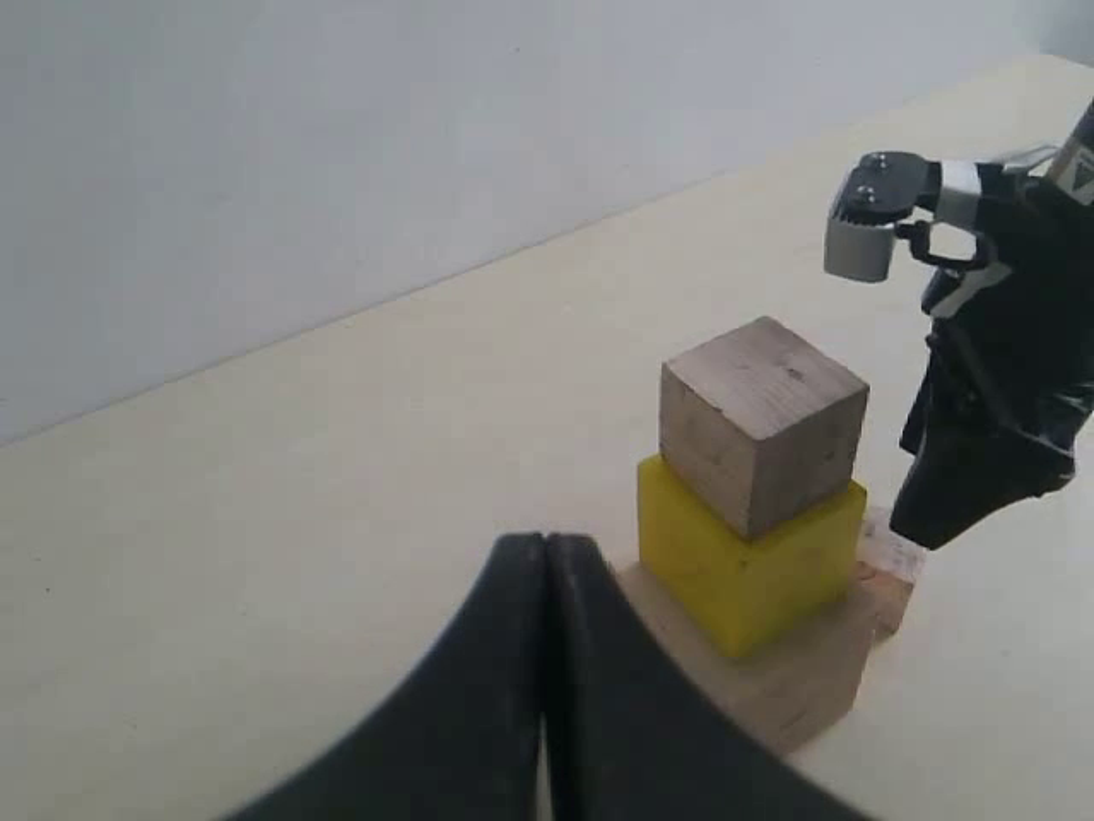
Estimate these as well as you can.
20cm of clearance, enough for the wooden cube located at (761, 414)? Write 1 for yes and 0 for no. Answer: 1
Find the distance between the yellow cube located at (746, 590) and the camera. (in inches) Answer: around 11.9in
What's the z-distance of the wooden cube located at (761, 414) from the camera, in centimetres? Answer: around 27.4cm
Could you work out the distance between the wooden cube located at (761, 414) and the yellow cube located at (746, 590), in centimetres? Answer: around 7.0cm
